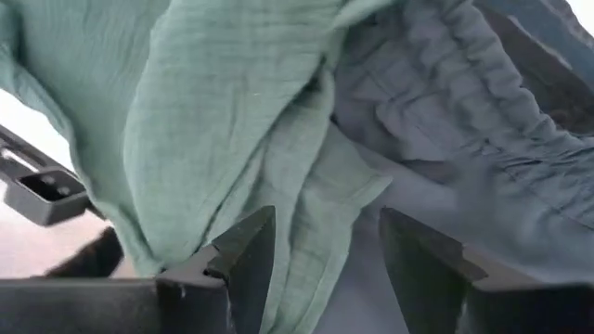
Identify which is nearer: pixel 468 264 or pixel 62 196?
pixel 468 264

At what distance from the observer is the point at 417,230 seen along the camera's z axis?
0.275 ft

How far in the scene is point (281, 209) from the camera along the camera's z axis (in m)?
0.158

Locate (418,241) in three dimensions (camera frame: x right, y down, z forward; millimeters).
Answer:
(30, 19, 76)

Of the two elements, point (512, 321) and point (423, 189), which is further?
point (423, 189)

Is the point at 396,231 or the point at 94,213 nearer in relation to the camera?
the point at 396,231

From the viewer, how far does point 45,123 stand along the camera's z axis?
30.4cm

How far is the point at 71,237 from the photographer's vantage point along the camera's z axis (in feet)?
1.022

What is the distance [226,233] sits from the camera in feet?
0.263

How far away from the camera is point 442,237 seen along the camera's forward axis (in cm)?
7.9

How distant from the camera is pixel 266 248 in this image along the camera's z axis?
0.088m

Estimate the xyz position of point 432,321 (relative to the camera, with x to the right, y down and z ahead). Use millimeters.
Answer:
(32, 37, 71)

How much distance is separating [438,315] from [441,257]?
14 millimetres

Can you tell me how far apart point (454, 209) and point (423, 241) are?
10.7 cm

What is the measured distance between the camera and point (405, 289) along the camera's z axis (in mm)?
85

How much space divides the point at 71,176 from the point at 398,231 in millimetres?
323
